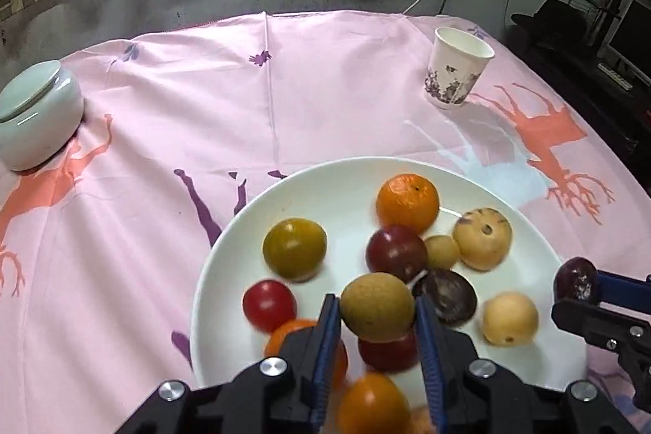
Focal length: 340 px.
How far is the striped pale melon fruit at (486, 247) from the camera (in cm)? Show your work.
Physical size: about 4.6 cm
Edge pixels: (474, 209), (494, 268)
Size in pixels = sqrt((494 - 474)^2 + (268 - 209)^2) = 62 px
Distance from the camera = focal length * physical size / size in pixels = 340 * 4.6 / 62 = 25.2 cm
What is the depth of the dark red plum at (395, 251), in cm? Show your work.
Physical size: about 4.1 cm
Edge pixels: (368, 243), (427, 262)
Size in pixels = sqrt((427 - 368)^2 + (262 - 243)^2) = 62 px
Distance from the camera = focal length * physical size / size in pixels = 340 * 4.1 / 62 = 22.5 cm
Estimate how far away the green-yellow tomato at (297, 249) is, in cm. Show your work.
Physical size: about 3.9 cm
Edge pixels: (264, 239), (323, 258)
Size in pixels = sqrt((323 - 264)^2 + (258 - 239)^2) = 62 px
Distance from the camera = focal length * physical size / size in pixels = 340 * 3.9 / 62 = 21.4 cm
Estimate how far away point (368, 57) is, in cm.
42.9
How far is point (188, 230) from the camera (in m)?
0.233
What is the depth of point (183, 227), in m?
0.233
